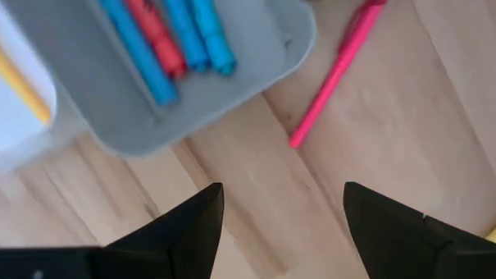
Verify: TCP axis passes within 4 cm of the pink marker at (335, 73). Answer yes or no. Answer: no
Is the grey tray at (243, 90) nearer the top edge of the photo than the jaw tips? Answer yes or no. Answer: Yes.
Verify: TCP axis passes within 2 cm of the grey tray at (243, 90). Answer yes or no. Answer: no
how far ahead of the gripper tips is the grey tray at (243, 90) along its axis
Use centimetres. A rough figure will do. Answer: The grey tray at (243, 90) is 13 cm ahead.
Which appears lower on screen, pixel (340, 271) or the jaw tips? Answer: Pixel (340, 271) is lower in the camera image.
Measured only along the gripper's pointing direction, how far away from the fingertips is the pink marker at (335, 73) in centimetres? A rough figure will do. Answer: Roughly 12 cm ahead of the tips.
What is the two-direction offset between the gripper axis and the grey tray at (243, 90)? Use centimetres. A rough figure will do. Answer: Shift 3 cm to the left and 3 cm up.
